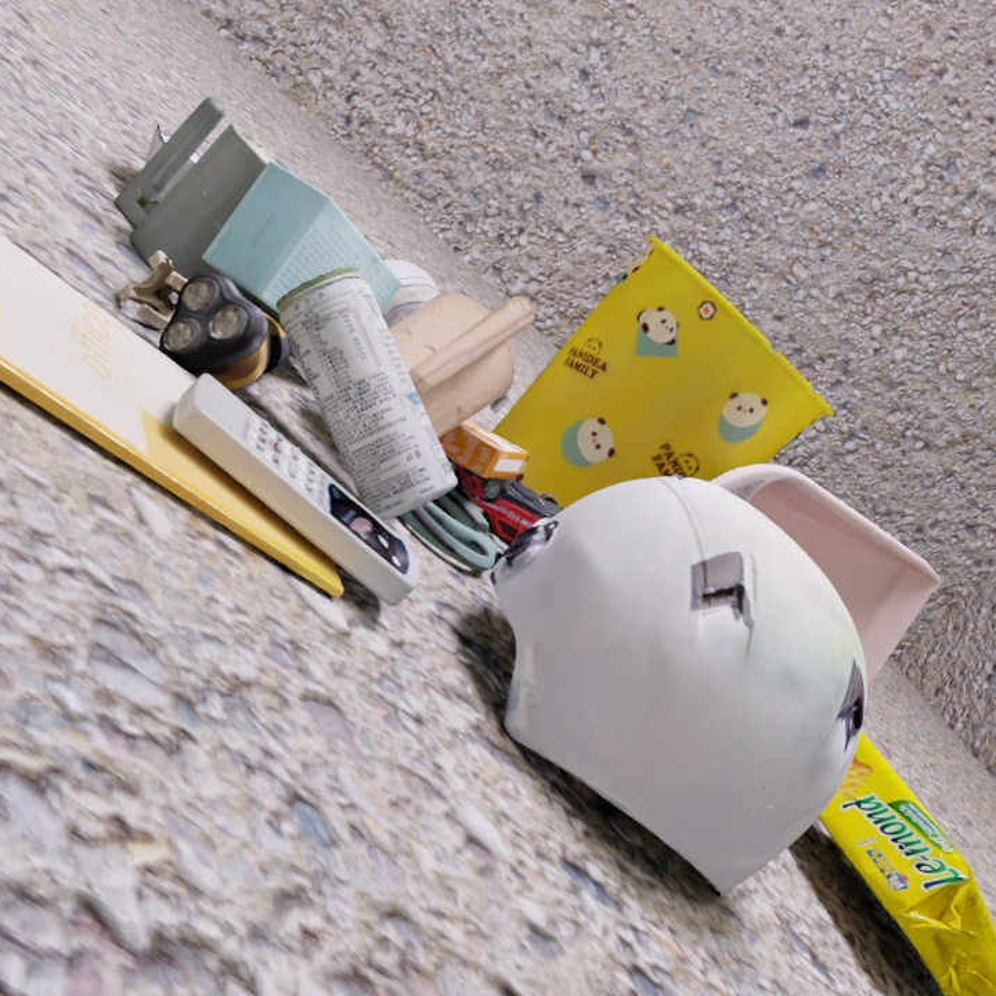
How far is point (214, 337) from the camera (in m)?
0.74
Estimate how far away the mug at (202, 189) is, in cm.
86.6
